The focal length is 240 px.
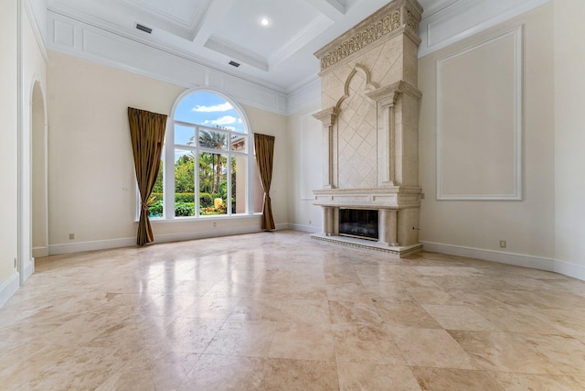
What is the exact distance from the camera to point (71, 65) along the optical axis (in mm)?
4676

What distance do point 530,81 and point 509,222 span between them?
2.13 metres

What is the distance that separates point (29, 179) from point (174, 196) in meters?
2.65

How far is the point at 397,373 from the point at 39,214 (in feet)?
19.0

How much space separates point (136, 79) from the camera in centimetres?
540

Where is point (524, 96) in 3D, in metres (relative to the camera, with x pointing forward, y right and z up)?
(3.64, 3.49, 1.49)

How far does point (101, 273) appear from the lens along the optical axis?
3406 mm

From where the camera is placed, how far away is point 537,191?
3.55 metres

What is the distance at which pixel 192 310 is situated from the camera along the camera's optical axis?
228 cm

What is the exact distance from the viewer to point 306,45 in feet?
18.6

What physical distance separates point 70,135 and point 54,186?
3.34 feet

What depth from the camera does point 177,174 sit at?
601 centimetres

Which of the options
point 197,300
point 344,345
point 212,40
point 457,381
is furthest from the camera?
point 212,40

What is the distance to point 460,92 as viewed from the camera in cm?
428

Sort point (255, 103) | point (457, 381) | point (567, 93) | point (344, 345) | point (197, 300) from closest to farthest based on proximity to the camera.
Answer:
point (457, 381)
point (344, 345)
point (197, 300)
point (567, 93)
point (255, 103)

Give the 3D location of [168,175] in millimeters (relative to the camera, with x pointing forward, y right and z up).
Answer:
(5781, -2962, 481)

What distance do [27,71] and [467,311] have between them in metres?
6.00

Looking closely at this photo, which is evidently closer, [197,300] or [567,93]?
[197,300]

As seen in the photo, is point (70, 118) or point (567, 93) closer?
point (567, 93)

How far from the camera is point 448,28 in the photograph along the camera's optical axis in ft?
14.6

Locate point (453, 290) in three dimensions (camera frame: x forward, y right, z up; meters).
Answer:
(2.73, 1.82, -1.07)

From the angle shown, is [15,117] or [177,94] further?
[177,94]

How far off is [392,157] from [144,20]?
5.59 meters
